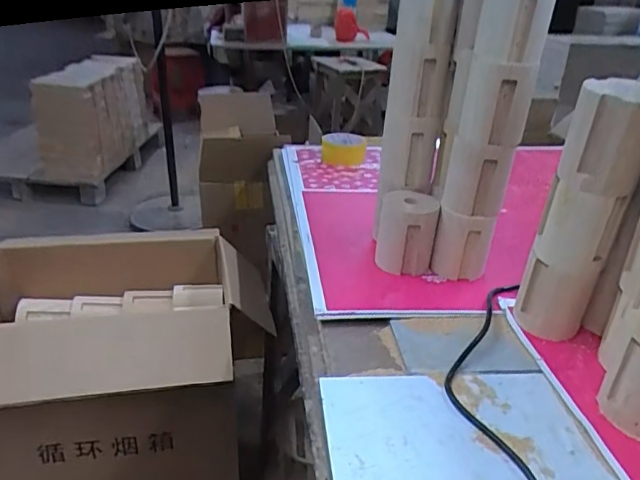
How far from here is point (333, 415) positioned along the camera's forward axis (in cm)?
53.1

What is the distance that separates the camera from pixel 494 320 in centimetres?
67.6

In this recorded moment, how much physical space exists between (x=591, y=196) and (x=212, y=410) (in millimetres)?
701

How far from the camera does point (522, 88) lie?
2.194ft

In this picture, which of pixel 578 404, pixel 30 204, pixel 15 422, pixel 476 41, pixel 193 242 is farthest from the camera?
pixel 30 204

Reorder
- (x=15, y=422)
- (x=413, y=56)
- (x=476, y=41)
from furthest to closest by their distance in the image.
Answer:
(x=15, y=422)
(x=413, y=56)
(x=476, y=41)

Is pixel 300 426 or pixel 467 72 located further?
pixel 300 426

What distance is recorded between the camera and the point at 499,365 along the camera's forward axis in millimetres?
613

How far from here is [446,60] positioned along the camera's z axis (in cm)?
80.4

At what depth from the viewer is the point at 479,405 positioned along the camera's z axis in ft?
1.805

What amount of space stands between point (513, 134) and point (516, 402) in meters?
0.336

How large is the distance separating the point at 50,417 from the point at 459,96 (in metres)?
0.841

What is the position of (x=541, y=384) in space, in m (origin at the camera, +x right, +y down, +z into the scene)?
(0.244, 0.159, 0.587)

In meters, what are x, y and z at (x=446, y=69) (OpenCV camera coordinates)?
(0.191, -0.258, 0.807)

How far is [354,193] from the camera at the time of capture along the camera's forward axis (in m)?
1.103

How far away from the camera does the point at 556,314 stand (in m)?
0.643

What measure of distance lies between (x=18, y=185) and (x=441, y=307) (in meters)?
2.483

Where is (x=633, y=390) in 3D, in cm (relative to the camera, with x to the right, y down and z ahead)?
(30.5, 14.6, 51.7)

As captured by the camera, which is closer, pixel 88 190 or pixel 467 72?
pixel 467 72

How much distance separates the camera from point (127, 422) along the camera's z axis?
0.929 metres

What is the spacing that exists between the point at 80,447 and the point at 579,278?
0.855m

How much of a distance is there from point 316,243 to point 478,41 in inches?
15.23

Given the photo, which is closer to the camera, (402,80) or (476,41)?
(476,41)
